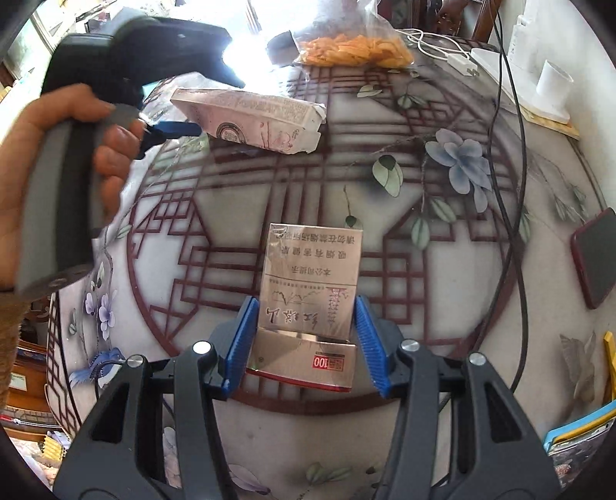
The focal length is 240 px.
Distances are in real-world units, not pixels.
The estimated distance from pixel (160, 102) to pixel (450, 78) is 53.6 cm.
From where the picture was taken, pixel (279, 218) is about 18.6 cm away.
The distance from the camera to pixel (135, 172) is 27.0 cm.
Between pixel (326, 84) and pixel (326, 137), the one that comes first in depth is pixel (326, 137).
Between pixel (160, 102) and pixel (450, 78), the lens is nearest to pixel (450, 78).
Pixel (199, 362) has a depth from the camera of 6.7 cm.
